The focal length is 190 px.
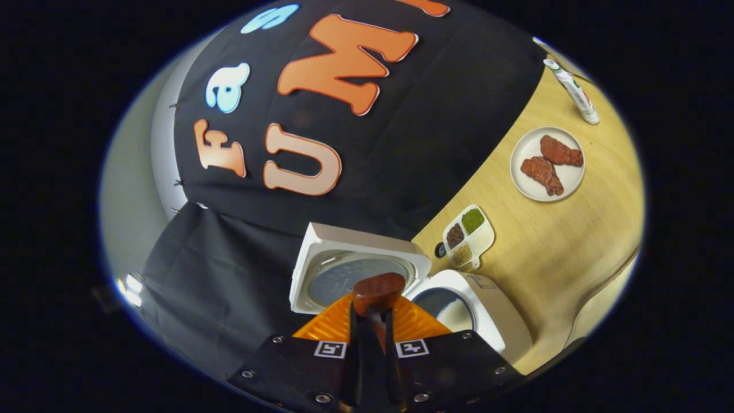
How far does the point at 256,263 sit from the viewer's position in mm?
707

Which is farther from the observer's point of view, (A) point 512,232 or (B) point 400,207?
(B) point 400,207

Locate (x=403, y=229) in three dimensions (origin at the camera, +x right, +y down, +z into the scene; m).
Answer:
(0.175, 0.107, 0.911)

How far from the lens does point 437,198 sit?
73.6 cm

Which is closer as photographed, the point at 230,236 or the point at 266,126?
the point at 266,126

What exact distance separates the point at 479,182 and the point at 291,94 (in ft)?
2.223

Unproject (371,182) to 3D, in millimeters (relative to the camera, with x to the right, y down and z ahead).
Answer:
(10, -119, 693)

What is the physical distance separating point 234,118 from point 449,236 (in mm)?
911

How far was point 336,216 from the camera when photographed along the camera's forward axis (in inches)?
33.49

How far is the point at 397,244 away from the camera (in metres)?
0.249

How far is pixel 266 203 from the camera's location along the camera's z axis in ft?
2.602

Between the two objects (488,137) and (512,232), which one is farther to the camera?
(488,137)

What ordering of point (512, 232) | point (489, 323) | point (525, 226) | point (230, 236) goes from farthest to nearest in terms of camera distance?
point (230, 236) > point (512, 232) > point (525, 226) > point (489, 323)

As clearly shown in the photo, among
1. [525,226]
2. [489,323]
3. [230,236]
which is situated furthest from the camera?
[230,236]

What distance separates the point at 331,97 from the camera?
17.14 inches

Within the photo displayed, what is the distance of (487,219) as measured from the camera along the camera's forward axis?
0.431 metres

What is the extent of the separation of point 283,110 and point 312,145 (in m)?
0.173

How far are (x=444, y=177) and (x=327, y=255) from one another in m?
0.591

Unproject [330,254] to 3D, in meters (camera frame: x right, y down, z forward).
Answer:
(-0.046, 0.060, 0.214)

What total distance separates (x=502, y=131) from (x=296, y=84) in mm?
705

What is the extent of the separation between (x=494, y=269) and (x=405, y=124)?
526 mm

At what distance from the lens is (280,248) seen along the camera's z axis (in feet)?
2.720

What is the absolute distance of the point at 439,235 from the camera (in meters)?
0.636
